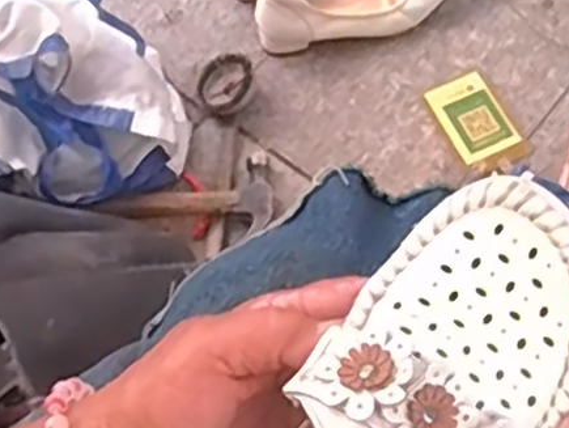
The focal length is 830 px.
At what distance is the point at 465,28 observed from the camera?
36.08 inches

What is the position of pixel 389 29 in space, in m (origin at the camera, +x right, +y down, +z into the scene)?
(0.116, -0.202, 0.916)

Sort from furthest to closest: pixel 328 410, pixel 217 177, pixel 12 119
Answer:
pixel 217 177, pixel 12 119, pixel 328 410

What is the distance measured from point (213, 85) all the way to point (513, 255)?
672 millimetres

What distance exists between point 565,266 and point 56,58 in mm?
645

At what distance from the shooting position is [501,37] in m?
0.91

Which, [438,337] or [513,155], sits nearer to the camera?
[438,337]

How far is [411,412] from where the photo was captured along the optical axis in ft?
0.80

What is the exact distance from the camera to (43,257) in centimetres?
65.4

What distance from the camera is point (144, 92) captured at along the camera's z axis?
2.607 ft

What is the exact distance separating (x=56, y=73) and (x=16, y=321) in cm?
29.9

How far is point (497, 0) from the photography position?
0.93m

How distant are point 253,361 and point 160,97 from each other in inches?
21.35

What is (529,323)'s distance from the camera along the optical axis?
25.8 cm

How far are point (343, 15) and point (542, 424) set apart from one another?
71.3 cm

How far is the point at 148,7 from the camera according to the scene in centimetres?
97.6

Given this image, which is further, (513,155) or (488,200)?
(513,155)

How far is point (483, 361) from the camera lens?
0.853ft

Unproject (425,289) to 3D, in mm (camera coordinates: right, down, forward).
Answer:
(45, 24, 262)

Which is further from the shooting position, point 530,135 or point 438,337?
point 530,135

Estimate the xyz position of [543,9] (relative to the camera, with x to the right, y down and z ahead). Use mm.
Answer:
(292, -230, 920)

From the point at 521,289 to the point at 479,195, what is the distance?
3.3 centimetres

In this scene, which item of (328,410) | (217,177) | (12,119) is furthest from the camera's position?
(217,177)
